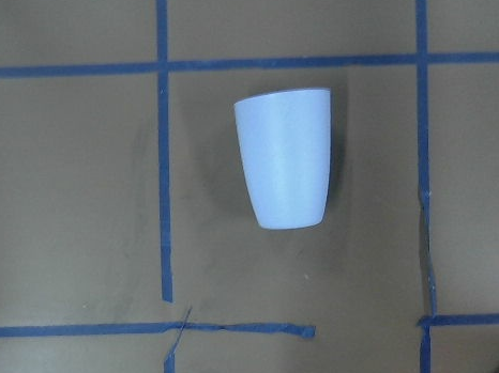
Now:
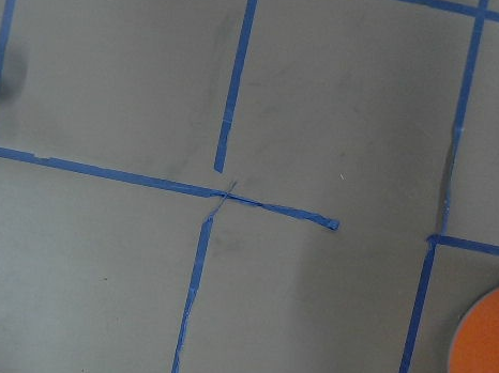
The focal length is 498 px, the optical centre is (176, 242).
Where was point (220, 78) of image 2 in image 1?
[146, 199]
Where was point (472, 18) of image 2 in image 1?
[414, 66]
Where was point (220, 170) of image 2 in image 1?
[169, 299]
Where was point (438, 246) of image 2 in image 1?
[432, 328]
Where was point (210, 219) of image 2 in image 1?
[171, 356]
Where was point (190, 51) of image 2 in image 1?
[107, 178]
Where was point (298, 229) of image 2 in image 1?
[271, 345]
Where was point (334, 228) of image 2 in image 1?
[311, 335]
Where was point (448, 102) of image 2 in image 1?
[406, 166]
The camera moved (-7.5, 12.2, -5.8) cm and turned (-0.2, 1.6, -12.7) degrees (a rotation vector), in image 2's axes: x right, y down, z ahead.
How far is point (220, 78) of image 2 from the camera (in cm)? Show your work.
Match in image 1: (146, 199)
Lens distortion: small
Without the rotation = (146, 199) rotated by (0.2, -1.6, 12.7) degrees = (143, 190)
Shift in y = 190 - 78 = 112 px
Pixels from centre = 190 - 242 = -52 px
Depth = (focal length × move down - pixels from centre × move ahead) / shift = (498 × 12.2 - (-52) × (-5.8)) / 112 = (6075.6 - 301.6) / 112 = 5774 / 112 = 51.6 cm
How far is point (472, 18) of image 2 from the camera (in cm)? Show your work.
Match in image 1: (414, 66)
Lens distortion: small
Without the rotation = (414, 66) rotated by (0.2, -1.6, 12.7) degrees = (430, 121)
Shift in y = 121 - 18 = 103 px
Pixels from centre = 121 - 242 = -121 px
Depth = (focal length × move down - pixels from centre × move ahead) / shift = (498 × 12.2 - (-121) × (-5.8)) / 103 = (6075.6 - 701.8) / 103 = 5373.8 / 103 = 52.2 cm
